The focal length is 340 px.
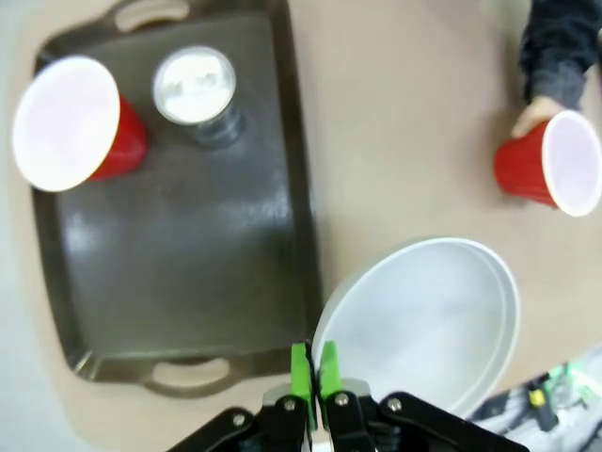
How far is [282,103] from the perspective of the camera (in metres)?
0.316

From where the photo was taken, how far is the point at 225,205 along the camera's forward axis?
31.8cm

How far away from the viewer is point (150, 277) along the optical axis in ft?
1.021

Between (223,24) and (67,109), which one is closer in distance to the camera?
(67,109)

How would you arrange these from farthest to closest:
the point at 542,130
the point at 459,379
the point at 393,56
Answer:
the point at 393,56, the point at 542,130, the point at 459,379

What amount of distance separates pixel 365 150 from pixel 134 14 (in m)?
0.279

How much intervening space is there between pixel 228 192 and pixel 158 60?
0.151 metres

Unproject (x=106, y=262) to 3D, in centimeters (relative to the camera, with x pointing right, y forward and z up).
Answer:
(-18.4, 30.1, -2.8)

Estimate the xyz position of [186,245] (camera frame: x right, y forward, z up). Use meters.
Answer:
(-0.102, 0.315, -0.011)

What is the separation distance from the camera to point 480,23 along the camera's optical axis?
332mm

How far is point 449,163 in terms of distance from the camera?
348 mm

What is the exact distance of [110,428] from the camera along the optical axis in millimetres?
315

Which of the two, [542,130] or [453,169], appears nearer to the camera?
[542,130]

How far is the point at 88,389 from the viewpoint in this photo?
308 mm

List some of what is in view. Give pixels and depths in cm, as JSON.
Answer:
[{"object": "silver-topped can", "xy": [196, 88], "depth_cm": 19.5}]

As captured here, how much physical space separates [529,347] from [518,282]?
10.3 cm

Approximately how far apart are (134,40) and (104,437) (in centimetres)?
44.4

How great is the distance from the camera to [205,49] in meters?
0.297
